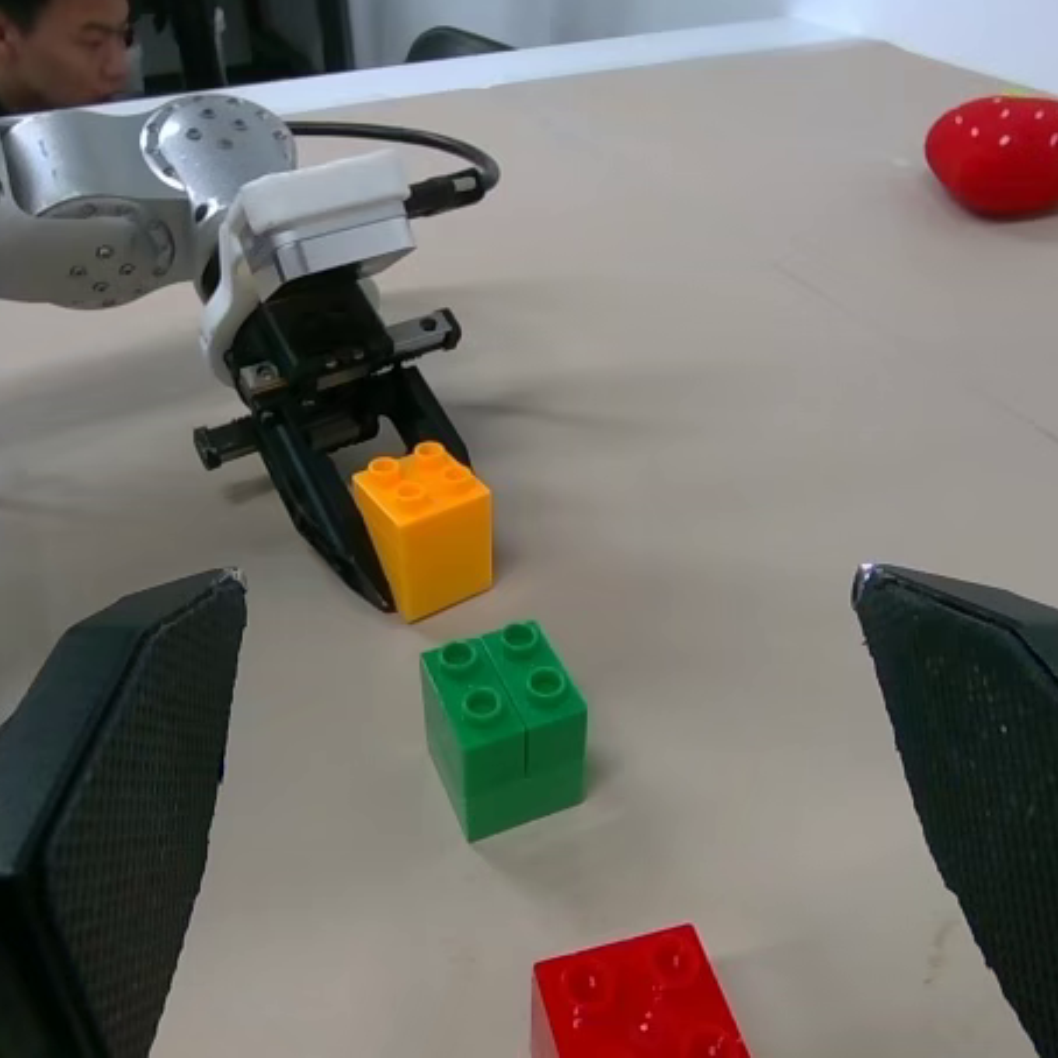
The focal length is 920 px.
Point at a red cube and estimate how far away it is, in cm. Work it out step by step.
Location: (639, 998)
Endpoints: (534, 991), (721, 991)
Size in pixels = 721 - 534 = 187 px
Physical size: about 3.0 cm
Depth = focal length * physical size / size in pixels = 920 * 3.0 / 187 = 14.8 cm
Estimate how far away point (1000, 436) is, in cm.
33.3
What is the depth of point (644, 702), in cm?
24.2
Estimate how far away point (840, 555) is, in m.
0.284
